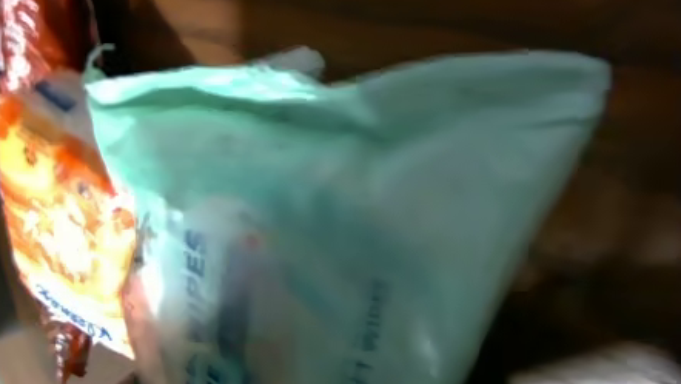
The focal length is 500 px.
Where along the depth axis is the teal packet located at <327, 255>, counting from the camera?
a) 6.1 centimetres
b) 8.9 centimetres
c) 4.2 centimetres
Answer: a) 6.1 centimetres
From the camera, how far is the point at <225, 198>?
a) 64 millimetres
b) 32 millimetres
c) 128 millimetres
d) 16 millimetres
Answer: a) 64 millimetres
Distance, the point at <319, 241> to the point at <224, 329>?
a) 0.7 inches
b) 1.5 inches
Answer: a) 0.7 inches
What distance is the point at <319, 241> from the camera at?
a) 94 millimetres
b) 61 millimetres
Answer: b) 61 millimetres
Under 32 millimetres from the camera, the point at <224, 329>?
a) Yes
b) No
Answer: b) No
